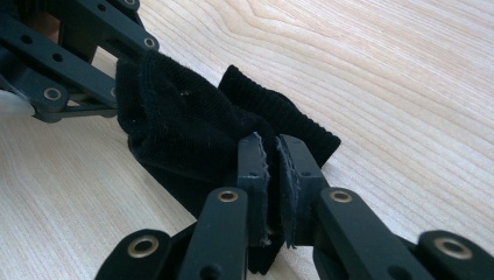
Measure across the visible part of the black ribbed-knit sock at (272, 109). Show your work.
Physical size ≈ 6.6 cm
Endpoints: (225, 74), (332, 153)
Size in pixels = √((332 - 225)² + (153 - 74)²) = 133 px
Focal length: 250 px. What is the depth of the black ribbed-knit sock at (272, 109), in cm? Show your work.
Depth = focal length × physical size / size in pixels = 250 × 6.6 / 133 = 12.4 cm
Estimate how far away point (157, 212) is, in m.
0.14
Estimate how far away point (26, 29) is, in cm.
9.1
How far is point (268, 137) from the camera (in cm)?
10.3
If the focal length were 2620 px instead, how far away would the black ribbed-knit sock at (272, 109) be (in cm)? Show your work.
Depth = focal length × physical size / size in pixels = 2620 × 6.6 / 133 = 130.0 cm
